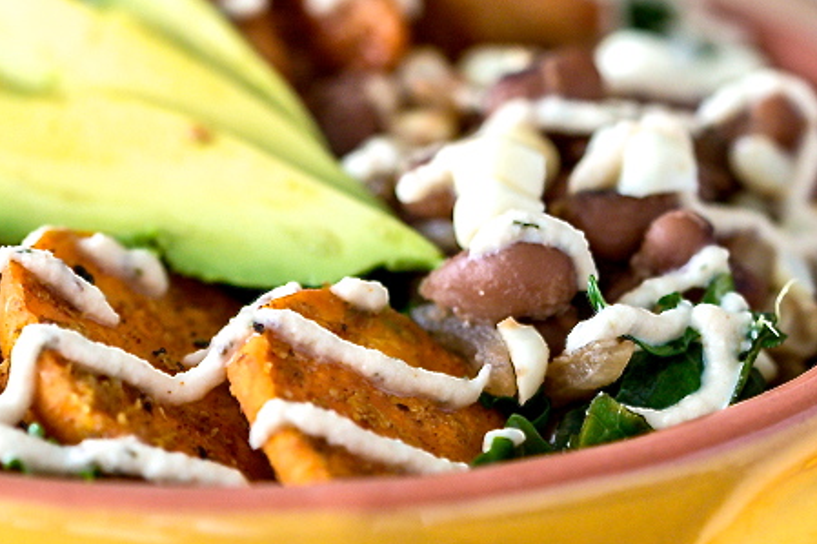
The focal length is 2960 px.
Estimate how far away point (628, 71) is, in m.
0.352
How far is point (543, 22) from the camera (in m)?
0.377
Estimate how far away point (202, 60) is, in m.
0.346
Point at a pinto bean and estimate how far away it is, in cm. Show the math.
Location: (504, 282)
Edge pixels: (419, 288), (577, 277)
Size in the image = √((577 - 419)² + (288 - 277)²) = 158 px
Actual size ≈ 1.6 cm
Distance from the camera = focal length · actual size / size in the image = 2960 · 1.6 / 158 = 30.0 cm
